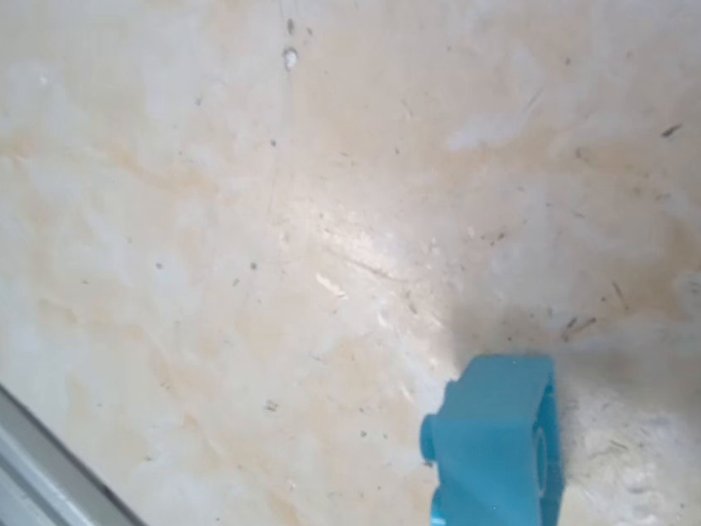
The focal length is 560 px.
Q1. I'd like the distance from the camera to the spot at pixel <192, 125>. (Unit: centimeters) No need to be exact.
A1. 16 cm or so.

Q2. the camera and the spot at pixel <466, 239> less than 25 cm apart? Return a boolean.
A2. true

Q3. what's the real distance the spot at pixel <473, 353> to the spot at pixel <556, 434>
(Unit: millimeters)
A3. Estimated: 25 mm.

